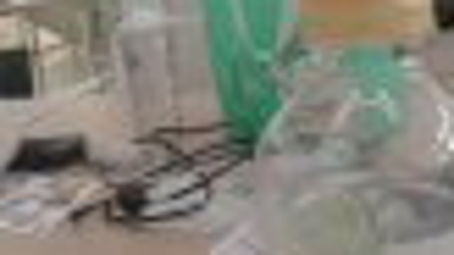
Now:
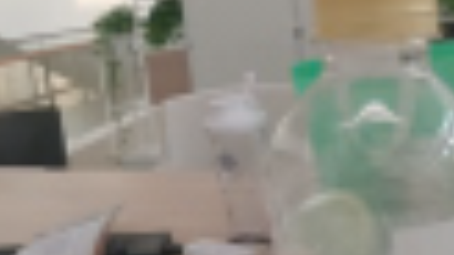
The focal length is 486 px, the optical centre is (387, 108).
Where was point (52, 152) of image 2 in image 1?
[18, 86]
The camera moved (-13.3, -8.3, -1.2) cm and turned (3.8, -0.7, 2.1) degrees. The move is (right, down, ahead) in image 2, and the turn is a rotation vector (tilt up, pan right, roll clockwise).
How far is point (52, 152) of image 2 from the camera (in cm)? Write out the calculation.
In image 1: (18, 86)
Lens distortion: too large to triangulate
Estimated depth ~ 145.0 cm
